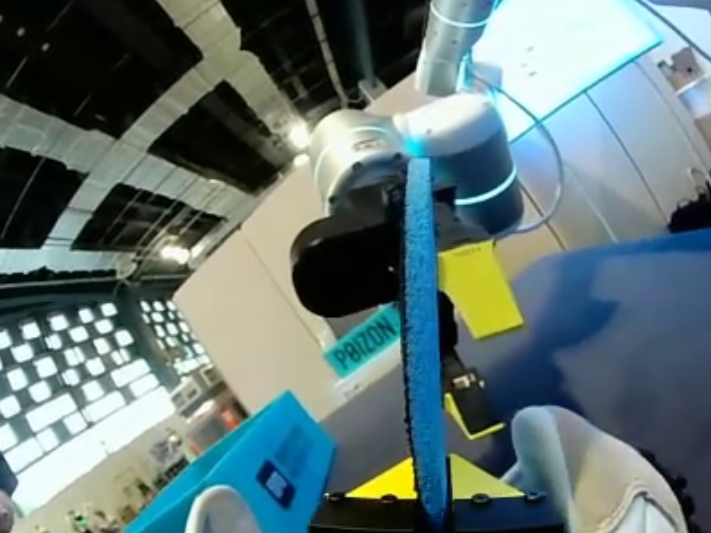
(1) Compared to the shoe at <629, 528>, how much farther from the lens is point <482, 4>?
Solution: 1.3 ft
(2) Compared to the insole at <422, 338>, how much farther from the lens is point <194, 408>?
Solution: 12.0 ft
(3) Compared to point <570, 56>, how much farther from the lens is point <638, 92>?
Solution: 1.5 ft
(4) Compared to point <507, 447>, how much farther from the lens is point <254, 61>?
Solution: 16.4 ft
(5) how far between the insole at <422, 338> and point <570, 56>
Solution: 6.4 ft
